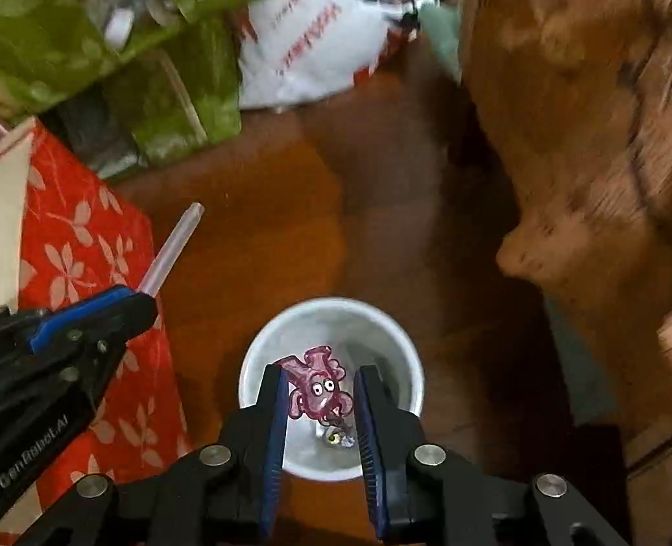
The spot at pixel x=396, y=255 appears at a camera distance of 611 millimeters.
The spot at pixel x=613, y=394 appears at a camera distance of 256 millimeters.
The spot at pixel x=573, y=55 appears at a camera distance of 221 millimeters.
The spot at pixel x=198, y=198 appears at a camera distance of 683 millimeters.
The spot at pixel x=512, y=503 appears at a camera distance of 64 millimeters.
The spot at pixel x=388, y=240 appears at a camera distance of 620 millimeters.
